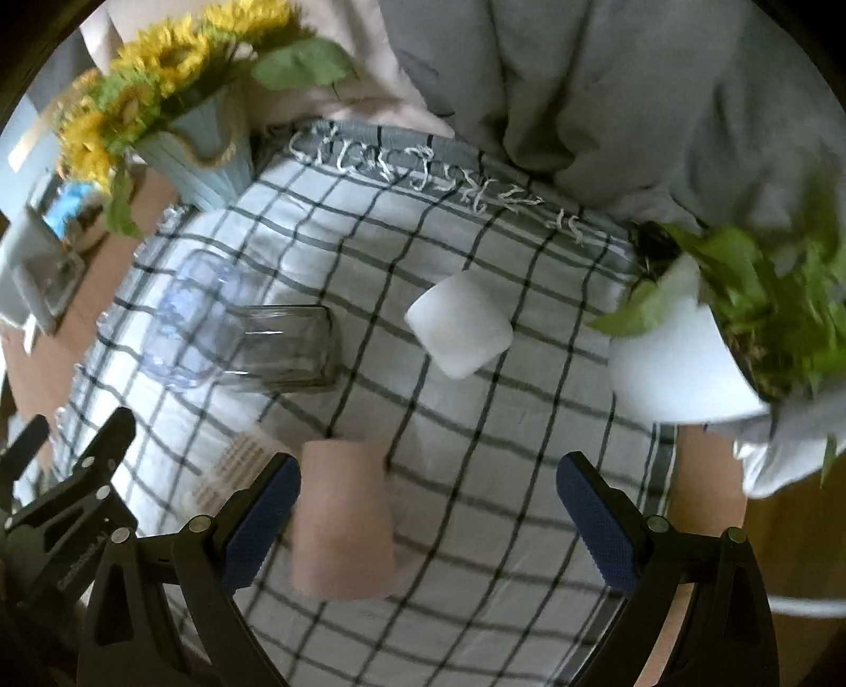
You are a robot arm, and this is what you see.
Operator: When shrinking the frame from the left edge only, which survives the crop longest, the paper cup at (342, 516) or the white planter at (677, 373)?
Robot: the white planter
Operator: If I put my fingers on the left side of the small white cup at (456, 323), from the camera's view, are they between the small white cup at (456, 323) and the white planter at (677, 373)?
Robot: no
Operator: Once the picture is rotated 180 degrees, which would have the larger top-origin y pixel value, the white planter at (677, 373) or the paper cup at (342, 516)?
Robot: the white planter
